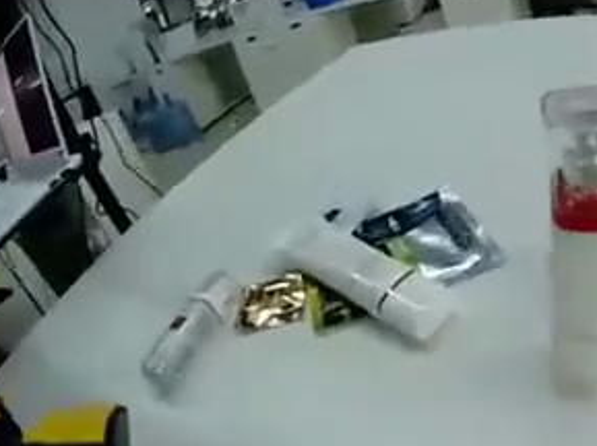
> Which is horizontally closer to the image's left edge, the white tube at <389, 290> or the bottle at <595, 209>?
the white tube
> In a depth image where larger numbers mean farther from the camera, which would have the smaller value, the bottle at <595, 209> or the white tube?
the bottle
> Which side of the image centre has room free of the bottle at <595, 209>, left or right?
left
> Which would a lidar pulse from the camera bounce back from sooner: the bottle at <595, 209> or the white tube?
the bottle
